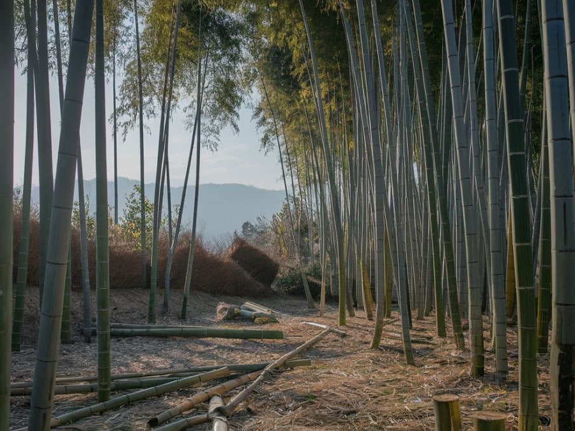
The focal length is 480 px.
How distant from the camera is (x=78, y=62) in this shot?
0.99 m

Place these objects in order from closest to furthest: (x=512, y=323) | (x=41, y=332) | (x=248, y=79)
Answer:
1. (x=41, y=332)
2. (x=512, y=323)
3. (x=248, y=79)

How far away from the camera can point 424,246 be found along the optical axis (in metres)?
3.63

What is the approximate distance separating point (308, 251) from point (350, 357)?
842cm

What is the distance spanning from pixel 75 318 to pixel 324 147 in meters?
3.14

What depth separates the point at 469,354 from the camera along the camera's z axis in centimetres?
240

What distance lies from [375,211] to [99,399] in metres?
1.55

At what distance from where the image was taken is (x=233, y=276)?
800cm

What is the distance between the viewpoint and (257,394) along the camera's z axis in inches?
80.9

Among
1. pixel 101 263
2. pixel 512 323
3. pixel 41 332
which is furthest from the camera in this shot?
pixel 512 323

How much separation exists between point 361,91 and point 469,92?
2.22ft

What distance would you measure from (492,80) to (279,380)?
158 centimetres

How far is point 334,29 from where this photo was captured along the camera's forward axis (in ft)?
15.3

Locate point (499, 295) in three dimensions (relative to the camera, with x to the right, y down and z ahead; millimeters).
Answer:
(775, 293, 1789)

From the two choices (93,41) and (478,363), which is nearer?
(478,363)

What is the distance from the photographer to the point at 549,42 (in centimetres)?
121

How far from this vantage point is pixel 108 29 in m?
4.56

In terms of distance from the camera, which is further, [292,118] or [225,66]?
[292,118]

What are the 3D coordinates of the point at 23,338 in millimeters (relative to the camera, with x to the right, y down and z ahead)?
(-2114, 984, 3723)

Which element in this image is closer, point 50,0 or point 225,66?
point 50,0

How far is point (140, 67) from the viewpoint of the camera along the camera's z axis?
460cm

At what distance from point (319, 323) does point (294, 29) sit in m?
2.91

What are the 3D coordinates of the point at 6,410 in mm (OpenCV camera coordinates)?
(-599, 417, 988)
